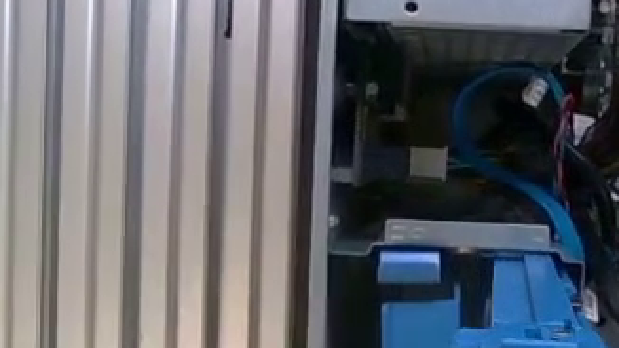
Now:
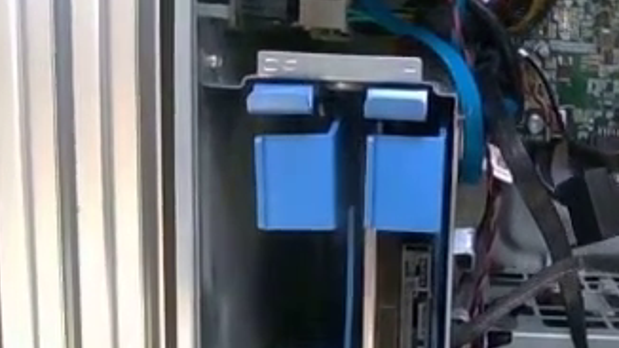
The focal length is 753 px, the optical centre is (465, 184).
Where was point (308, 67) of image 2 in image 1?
[434, 235]
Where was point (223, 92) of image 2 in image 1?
[348, 257]
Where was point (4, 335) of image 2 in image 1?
out of view
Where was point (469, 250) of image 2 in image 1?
out of view
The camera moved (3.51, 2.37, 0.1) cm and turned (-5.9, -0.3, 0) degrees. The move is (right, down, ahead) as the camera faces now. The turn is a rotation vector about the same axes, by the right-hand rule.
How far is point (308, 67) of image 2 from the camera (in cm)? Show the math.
Match in image 1: (434, 235)
Lens distortion: small
Corrected for the turn = (434, 235) rotated by (5.9, 0.3, 0) degrees = (438, 157)
Parallax in x = 438 - 308 = 130 px
Pixels from centre = 438 - 465 = -27 px
Depth = (focal length · move right - pixels from centre · move ahead) / parallax = (753 · 3.51 - (-27) · 0.1) / 130 = (2643.03 - (-2.7)) / 130 = 2645.73 / 130 = 20.4 cm
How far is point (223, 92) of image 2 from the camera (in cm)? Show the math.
Match in image 1: (348, 257)
Lens distortion: small
Corrected for the turn = (348, 257) rotated by (5.9, 0.3, 0) degrees = (353, 179)
Parallax in x = 353 - 223 = 130 px
Pixels from centre = 353 - 465 = -112 px
Depth = (focal length · move right - pixels from centre · move ahead) / parallax = (753 · 3.51 - (-112) · 0.1) / 130 = (2643.03 - (-11.2)) / 130 = 2654.23 / 130 = 20.4 cm
